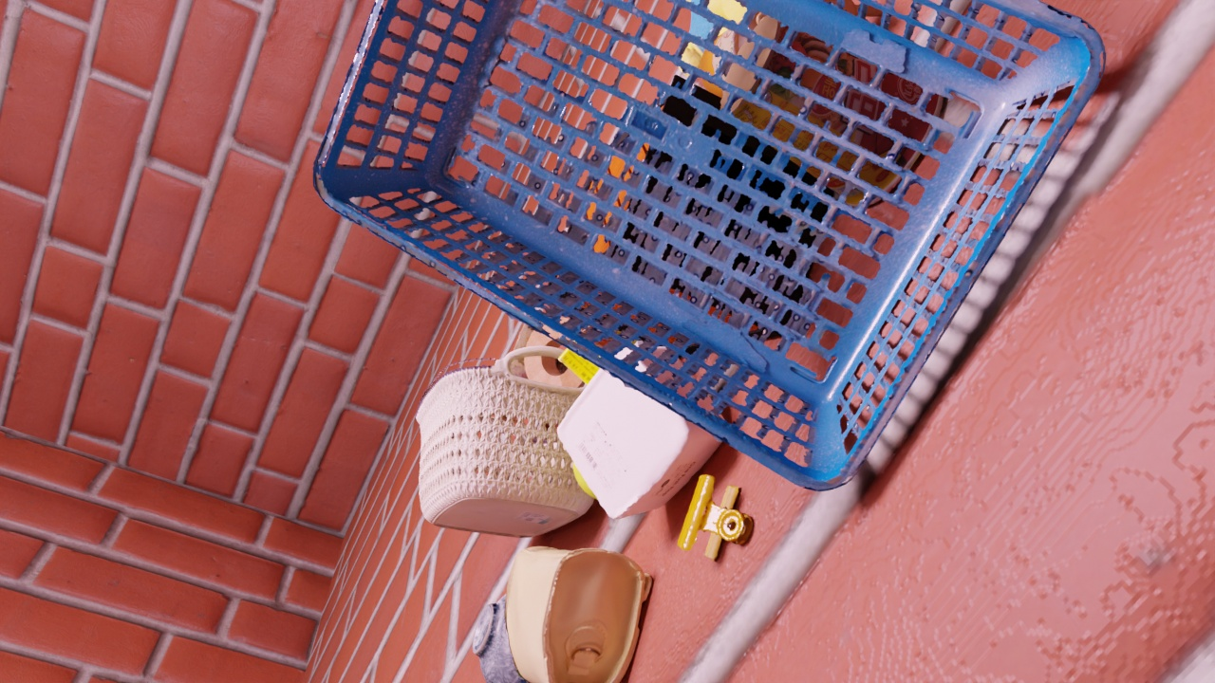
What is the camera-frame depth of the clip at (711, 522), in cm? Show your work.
Edges: (734, 486), (709, 559)
Real size across the line of sight ≈ 5.1 cm
Apparent size = √((734 - 709)² + (559 - 486)²) = 77 px
Focal length ≈ 870 px
Distance = focal length × real size / apparent size = 870 × 5.1 / 77 = 57.6 cm
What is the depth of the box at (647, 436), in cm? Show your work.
Edges: (567, 411), (685, 484)
Real size across the line of sight ≈ 10.7 cm
Apparent size = √((685 - 567)² + (484 - 411)²) = 139 px
Distance = focal length × real size / apparent size = 870 × 10.7 / 139 = 67.0 cm
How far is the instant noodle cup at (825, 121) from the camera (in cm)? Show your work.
Edges: (751, 22), (943, 112)
Real size across the line of sight ≈ 13.7 cm
Apparent size = √((943 - 751)² + (112 - 22)²) = 212 px
Distance = focal length × real size / apparent size = 870 × 13.7 / 212 = 56.2 cm
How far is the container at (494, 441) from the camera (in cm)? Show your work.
Edges: (521, 347), (520, 536)
Real size across the line of sight ≈ 19.2 cm
Apparent size = √((521 - 520)² + (536 - 347)²) = 189 px
Distance = focal length × real size / apparent size = 870 × 19.2 / 189 = 88.4 cm
